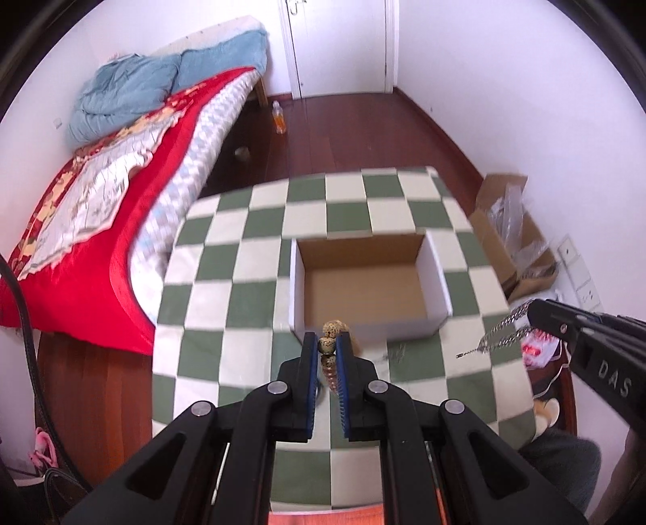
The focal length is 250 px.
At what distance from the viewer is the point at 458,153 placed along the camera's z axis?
1.182 metres

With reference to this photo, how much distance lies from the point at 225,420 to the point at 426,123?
6.500 ft

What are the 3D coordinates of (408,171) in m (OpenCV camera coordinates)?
(0.182, -0.223, 0.487)

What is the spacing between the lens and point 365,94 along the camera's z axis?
6.057 ft

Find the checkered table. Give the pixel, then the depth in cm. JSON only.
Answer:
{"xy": [242, 259], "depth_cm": 39.9}

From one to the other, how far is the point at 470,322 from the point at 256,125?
75.37 inches

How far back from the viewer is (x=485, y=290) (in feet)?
1.097

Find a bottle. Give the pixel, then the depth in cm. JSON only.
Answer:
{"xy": [280, 117], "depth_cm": 139.4}

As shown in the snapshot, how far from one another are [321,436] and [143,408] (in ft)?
2.802

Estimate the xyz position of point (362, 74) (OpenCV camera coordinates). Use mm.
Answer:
(341, -1802, 1684)

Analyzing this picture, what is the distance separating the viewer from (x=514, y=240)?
0.756 metres

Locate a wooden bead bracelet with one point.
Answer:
[331, 343]

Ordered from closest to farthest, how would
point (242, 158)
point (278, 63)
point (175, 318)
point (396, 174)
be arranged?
point (175, 318)
point (396, 174)
point (242, 158)
point (278, 63)

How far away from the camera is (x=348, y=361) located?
9.5cm

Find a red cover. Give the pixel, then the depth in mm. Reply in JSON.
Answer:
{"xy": [135, 225], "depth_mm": 411}

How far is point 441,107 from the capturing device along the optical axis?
3.964 ft

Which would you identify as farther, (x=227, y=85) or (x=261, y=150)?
(x=261, y=150)

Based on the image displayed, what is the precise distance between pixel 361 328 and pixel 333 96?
2.312 metres

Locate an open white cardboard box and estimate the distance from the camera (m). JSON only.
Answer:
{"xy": [370, 283], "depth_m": 0.357}

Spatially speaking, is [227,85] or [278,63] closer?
[227,85]

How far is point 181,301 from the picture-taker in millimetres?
367

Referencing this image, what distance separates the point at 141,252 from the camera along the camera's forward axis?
1.328 feet
